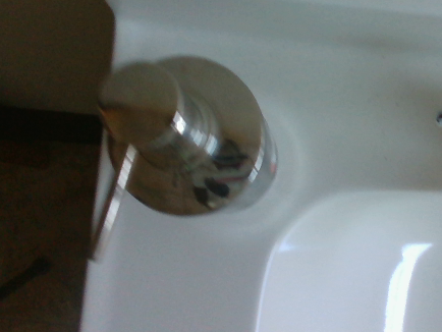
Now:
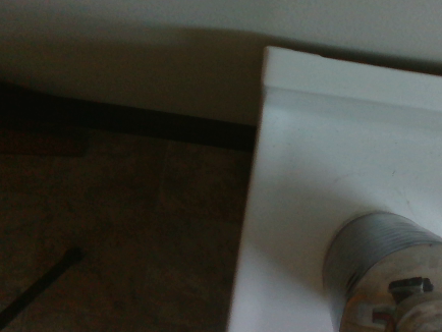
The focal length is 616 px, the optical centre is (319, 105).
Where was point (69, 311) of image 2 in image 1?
[37, 321]
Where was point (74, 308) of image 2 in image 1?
[42, 317]
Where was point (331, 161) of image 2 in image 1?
hidden
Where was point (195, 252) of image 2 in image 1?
hidden
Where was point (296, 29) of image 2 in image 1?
out of view
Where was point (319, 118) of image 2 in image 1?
[168, 28]
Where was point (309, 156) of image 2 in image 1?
hidden
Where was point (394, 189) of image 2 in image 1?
hidden
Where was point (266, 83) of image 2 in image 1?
out of view
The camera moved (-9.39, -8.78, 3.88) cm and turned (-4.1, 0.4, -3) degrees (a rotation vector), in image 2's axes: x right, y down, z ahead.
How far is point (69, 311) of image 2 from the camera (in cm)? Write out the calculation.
Match in image 1: (37, 321)
Lens distortion: small
Without the rotation = (37, 321) rotated by (4.1, -0.4, 3) degrees = (28, 259)
Disparity in y = 259 - 311 = -52 px
Pixels from centre = 259 - 105 = 154 px
Depth = (focal length * move down - pixels from centre * move ahead) / disparity = (616 * (-8.78) - 154 * 3.88) / (-52) = (-5408.48 - 597.52) / (-52) = -6006 / (-52) = 115.5 cm
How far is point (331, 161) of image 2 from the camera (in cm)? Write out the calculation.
Match in image 1: hidden, so can't triangulate
Estimated depth ~ 34.5 cm
